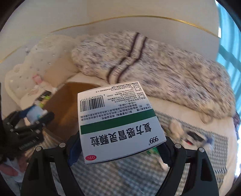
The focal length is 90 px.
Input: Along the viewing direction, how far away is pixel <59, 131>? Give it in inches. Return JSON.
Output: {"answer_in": 14.7}
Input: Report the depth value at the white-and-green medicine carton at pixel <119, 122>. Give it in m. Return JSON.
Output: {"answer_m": 0.078}
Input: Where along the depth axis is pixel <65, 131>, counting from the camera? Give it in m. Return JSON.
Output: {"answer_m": 0.375}
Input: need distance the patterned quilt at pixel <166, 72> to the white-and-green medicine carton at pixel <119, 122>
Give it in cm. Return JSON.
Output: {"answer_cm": 66.4}
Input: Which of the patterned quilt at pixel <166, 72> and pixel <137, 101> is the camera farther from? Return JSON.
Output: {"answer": "patterned quilt at pixel <166, 72>"}
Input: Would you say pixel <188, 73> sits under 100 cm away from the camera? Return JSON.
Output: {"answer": true}
